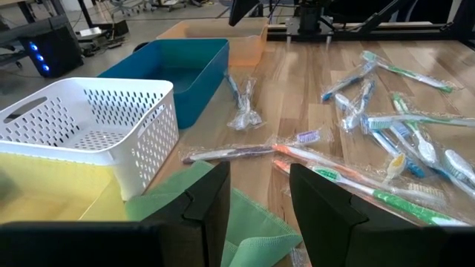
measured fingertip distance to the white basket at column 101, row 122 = 370 mm.
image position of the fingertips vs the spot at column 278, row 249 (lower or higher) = Higher.
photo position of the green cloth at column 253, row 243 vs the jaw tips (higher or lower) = Lower.
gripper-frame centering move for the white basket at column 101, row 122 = Left by 237 mm; down by 57 mm.
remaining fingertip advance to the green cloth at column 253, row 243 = 57 mm.
